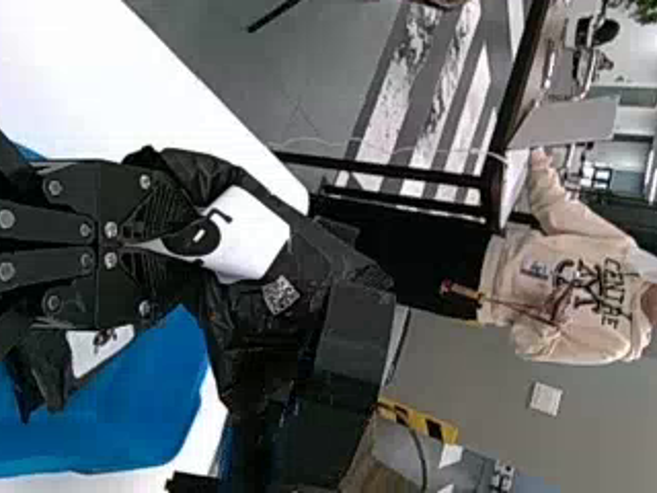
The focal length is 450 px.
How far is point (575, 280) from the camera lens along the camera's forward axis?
1.379 meters

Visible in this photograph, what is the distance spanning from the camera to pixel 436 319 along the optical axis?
2.516m

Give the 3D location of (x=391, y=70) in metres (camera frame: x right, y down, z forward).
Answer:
(0.377, -1.058, 2.655)

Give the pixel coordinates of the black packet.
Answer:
[222, 344]

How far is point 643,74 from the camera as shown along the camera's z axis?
8.446m

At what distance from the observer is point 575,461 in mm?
1959

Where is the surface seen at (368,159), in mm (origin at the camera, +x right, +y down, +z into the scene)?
(236, -514, 2611)

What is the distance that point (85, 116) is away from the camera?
0.423 meters

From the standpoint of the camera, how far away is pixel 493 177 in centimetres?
120.4

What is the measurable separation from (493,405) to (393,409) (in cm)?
52.6

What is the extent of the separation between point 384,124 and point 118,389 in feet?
8.039

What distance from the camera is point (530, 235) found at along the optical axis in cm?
149.4

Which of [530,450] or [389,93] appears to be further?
[389,93]

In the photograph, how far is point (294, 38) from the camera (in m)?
1.839

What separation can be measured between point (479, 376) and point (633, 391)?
0.680 metres

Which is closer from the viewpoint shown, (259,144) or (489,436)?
(259,144)

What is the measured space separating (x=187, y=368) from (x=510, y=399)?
206.9 cm

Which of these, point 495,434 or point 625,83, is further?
point 625,83
